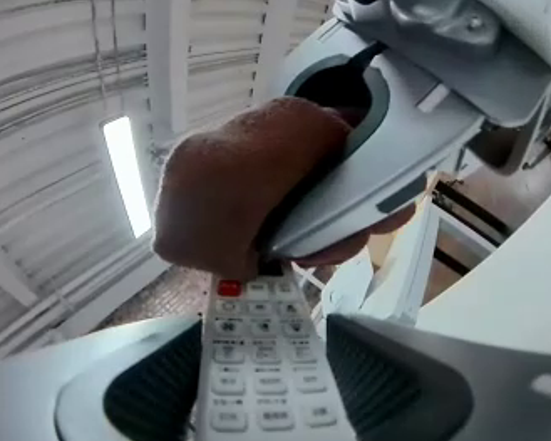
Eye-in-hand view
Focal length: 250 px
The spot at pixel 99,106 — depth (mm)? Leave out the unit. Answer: 1627
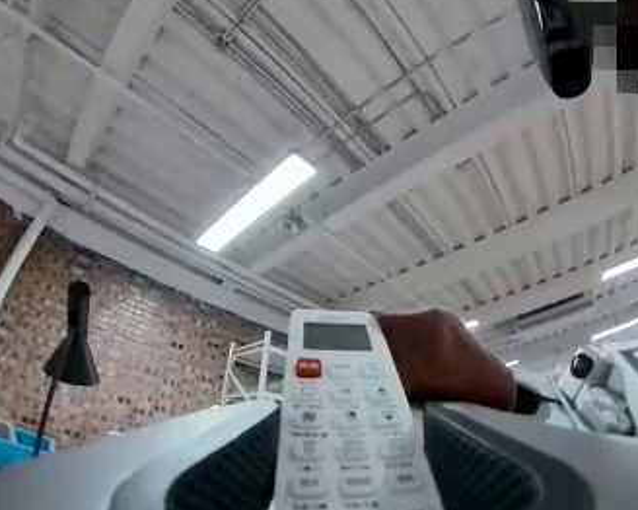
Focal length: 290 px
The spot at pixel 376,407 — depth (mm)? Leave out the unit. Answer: 96
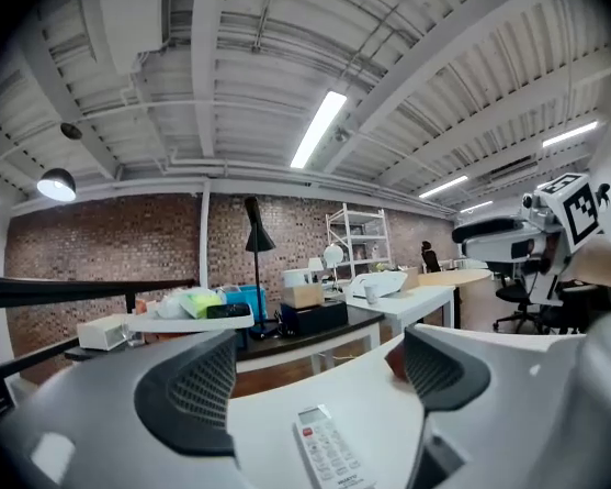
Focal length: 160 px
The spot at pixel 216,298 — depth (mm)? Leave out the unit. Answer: 547
